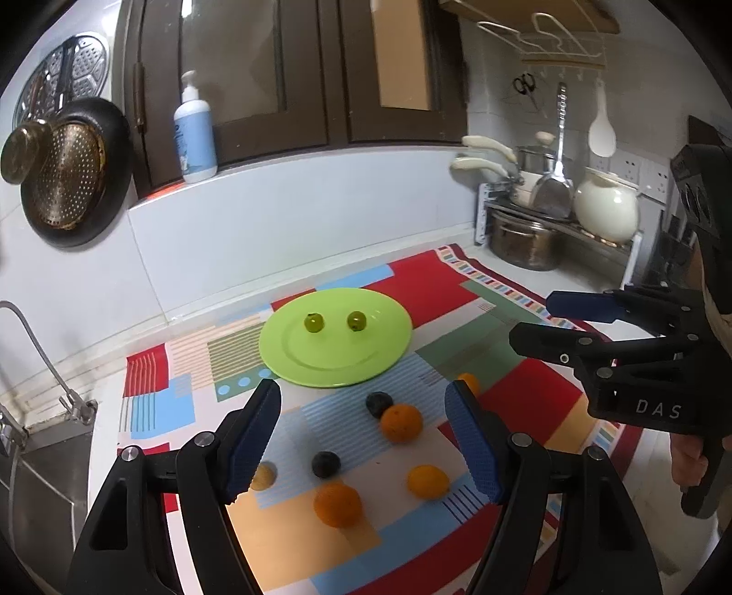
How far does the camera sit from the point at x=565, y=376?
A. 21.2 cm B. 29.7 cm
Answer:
B.
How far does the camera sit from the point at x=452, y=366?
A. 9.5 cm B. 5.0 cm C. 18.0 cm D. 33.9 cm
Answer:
D.
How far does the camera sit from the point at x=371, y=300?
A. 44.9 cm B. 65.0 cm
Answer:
A.
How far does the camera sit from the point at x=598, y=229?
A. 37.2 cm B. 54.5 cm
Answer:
A.
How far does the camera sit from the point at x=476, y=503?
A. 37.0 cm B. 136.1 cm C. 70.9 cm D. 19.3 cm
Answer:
D.
